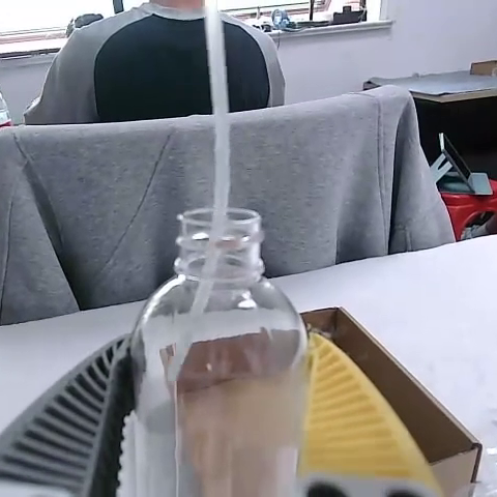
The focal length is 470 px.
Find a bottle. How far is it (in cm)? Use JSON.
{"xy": [218, 427], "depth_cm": 10.1}
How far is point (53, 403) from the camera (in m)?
0.090
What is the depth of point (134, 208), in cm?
51.3
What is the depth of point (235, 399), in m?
0.100
